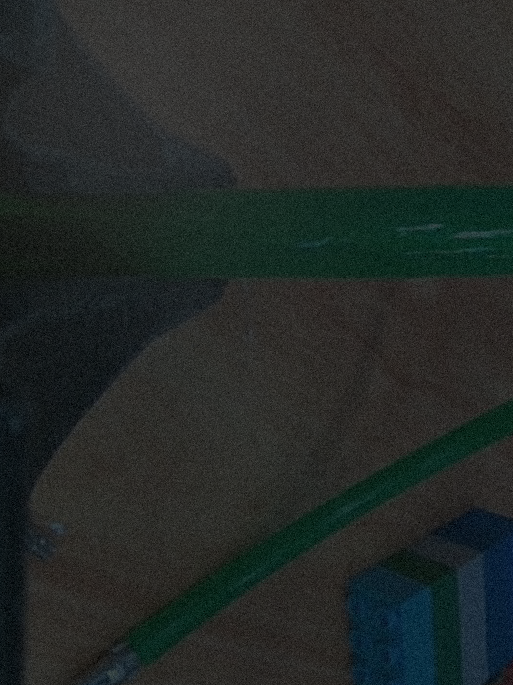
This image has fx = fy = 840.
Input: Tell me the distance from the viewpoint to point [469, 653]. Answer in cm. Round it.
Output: That's 39 cm.
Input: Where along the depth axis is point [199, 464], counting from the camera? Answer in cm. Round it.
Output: Its depth is about 32 cm.
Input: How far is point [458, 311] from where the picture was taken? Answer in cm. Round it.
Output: About 41 cm.
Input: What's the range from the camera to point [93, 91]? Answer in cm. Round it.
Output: The camera is 9 cm from point [93, 91].
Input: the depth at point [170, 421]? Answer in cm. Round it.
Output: I'd say 31 cm.
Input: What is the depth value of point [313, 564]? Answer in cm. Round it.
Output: I'd say 36 cm.
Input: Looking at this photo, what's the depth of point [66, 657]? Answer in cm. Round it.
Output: Point [66, 657] sits about 29 cm away.
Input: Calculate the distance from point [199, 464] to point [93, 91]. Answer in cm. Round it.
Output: About 24 cm.
